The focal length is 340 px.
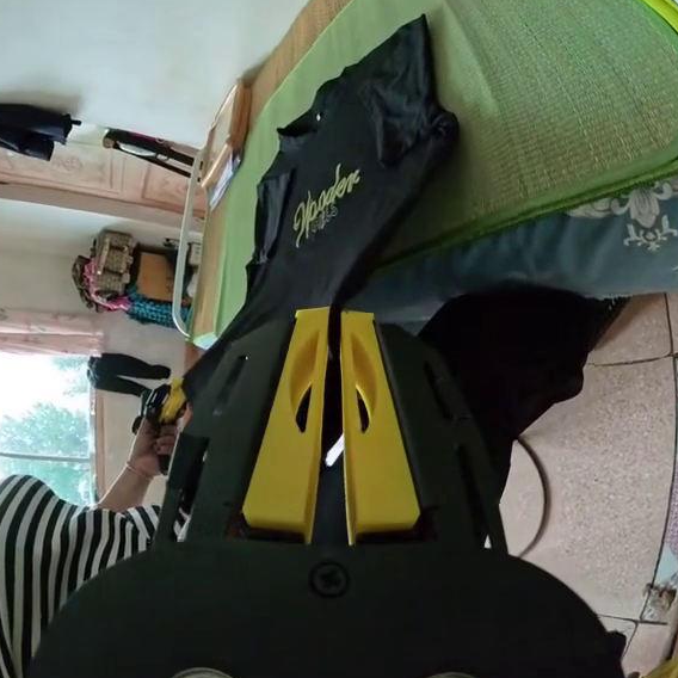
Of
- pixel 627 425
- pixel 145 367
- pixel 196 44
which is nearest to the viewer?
pixel 627 425

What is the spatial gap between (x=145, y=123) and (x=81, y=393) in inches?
135.96

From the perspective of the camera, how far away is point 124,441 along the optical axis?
3711 millimetres

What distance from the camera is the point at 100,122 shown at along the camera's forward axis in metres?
1.604

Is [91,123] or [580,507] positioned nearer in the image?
[580,507]

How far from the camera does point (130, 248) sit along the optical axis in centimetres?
311.9

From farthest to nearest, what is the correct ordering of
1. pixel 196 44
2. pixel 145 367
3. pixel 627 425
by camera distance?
pixel 145 367, pixel 196 44, pixel 627 425

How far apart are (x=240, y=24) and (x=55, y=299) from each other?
3887mm

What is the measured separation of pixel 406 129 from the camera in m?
0.395

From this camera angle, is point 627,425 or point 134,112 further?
point 134,112

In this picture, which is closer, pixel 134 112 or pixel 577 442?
pixel 577 442

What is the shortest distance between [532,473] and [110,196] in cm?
385.0

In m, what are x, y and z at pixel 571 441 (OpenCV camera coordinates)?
(0.822, 0.369, 1.010)

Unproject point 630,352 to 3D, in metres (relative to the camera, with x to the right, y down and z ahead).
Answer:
(0.947, 0.057, 0.858)

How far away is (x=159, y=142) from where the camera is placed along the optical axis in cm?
195.5

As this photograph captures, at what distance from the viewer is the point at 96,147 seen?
1920 mm

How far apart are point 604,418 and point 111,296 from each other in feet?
12.825

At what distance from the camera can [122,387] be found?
3.602 meters

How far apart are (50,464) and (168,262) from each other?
3.096m

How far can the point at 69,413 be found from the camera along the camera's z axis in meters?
3.465

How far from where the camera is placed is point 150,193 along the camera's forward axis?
9.004 feet

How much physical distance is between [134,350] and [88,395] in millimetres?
881

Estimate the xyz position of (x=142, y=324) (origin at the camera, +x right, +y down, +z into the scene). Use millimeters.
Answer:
(-2490, -168, 3868)
